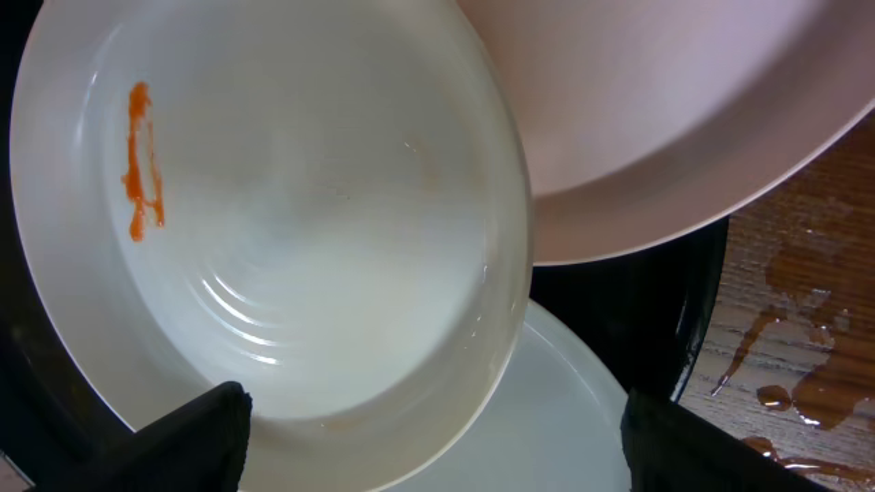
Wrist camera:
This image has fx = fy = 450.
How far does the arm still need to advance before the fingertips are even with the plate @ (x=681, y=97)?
around 2.3 inches
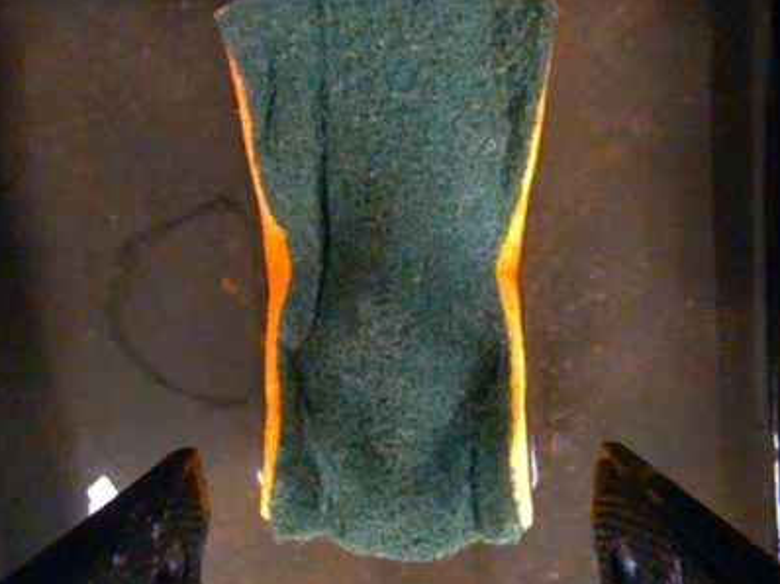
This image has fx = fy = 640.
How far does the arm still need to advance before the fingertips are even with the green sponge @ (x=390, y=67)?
around 1.1 inches
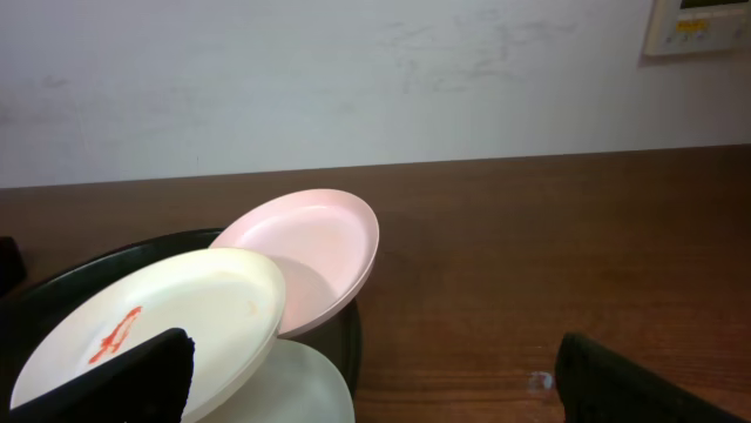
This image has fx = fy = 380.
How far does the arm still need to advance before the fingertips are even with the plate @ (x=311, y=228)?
around 11.1 inches
